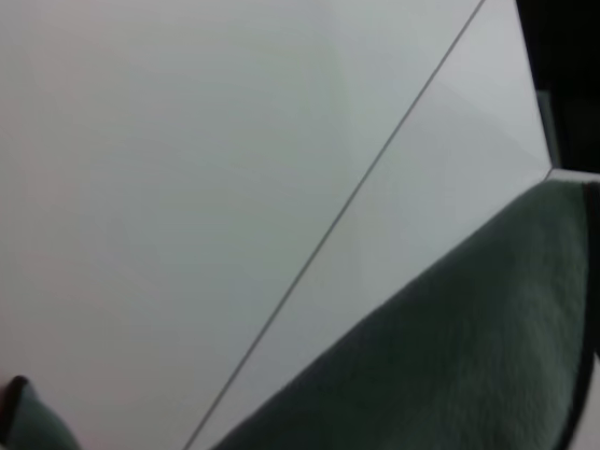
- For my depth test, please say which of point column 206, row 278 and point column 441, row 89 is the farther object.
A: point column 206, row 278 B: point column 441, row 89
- B
